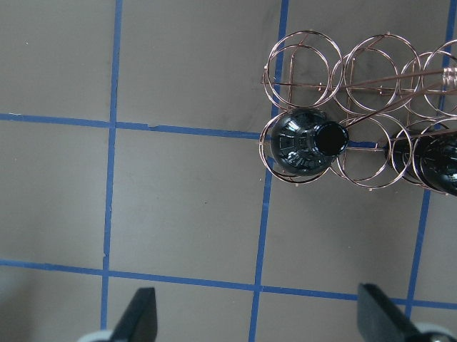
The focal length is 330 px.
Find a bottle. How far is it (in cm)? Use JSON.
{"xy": [307, 142], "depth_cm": 26.4}
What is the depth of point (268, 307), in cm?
52.4
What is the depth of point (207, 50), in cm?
48.3
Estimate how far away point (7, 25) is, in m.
0.492
